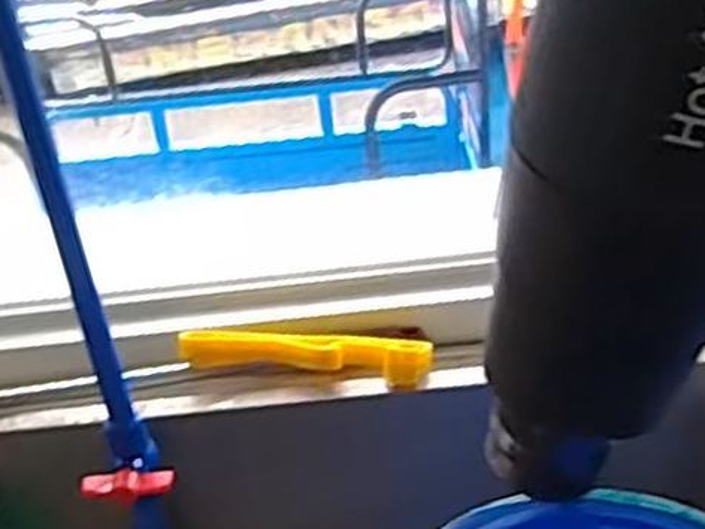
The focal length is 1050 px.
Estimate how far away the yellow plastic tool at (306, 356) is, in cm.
83.9
